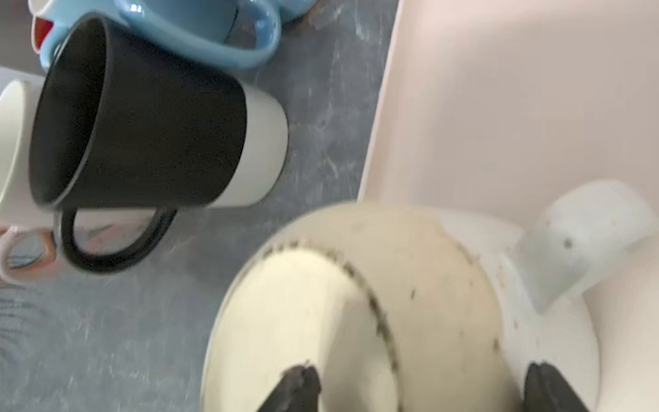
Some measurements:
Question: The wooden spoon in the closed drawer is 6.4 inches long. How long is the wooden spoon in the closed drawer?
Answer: 6.4 inches

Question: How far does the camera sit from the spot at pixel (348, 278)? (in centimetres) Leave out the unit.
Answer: 10.0

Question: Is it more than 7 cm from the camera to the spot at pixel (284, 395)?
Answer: yep

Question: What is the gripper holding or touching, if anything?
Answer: A cream and white cup

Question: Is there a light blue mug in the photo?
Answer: Yes, there is.

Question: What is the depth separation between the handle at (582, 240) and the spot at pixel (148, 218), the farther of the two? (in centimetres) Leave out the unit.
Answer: 19.6

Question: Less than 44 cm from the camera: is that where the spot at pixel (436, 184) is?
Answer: yep

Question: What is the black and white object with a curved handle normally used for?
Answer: Drinking hot drinks

